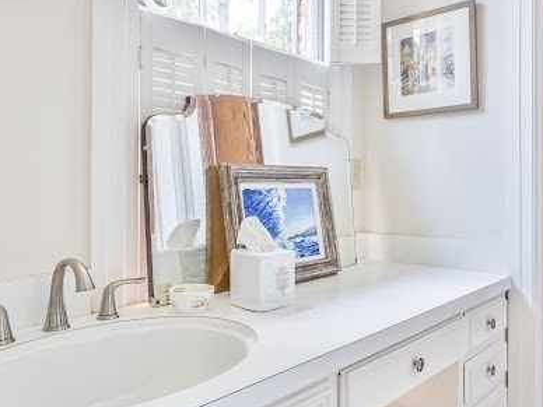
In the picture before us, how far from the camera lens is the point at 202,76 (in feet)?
4.95

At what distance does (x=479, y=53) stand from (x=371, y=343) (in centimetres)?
115

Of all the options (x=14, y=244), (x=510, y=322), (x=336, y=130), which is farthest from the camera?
(x=336, y=130)

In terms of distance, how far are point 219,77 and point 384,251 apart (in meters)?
0.97

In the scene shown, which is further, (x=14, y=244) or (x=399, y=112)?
(x=399, y=112)

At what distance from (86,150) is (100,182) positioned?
0.27ft

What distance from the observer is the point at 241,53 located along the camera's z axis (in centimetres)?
163

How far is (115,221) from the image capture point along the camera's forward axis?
51.4 inches

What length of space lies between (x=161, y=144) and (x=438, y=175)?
1.03 metres

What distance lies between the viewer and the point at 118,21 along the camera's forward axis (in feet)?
4.20

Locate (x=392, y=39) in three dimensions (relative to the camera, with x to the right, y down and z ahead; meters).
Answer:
(0.48, -0.65, 1.94)

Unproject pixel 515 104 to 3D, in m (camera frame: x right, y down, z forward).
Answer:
(0.82, -0.33, 1.62)

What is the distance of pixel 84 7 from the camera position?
1230mm

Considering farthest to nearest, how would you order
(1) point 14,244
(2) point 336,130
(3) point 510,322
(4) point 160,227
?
(2) point 336,130
(3) point 510,322
(4) point 160,227
(1) point 14,244

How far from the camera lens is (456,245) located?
1.81 m

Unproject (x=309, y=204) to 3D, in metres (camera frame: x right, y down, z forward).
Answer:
(0.13, 0.00, 1.73)

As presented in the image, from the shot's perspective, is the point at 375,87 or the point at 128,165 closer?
the point at 128,165

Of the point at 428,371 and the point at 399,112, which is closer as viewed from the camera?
the point at 428,371

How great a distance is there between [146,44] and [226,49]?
0.97 feet

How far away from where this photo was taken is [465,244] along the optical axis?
179cm

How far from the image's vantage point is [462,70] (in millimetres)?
1737

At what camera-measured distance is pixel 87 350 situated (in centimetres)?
113

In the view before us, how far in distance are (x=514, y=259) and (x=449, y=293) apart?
384 millimetres
